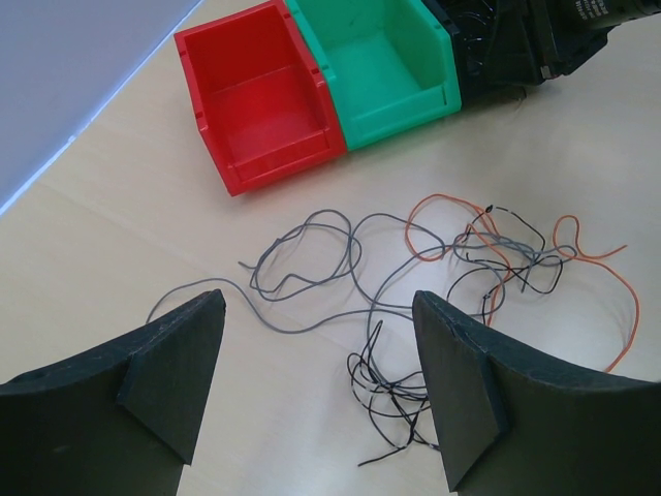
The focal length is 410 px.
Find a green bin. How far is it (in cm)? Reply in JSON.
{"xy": [382, 52], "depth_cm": 47.0}
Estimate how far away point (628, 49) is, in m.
0.431
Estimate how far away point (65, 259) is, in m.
0.405
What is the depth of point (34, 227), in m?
0.427
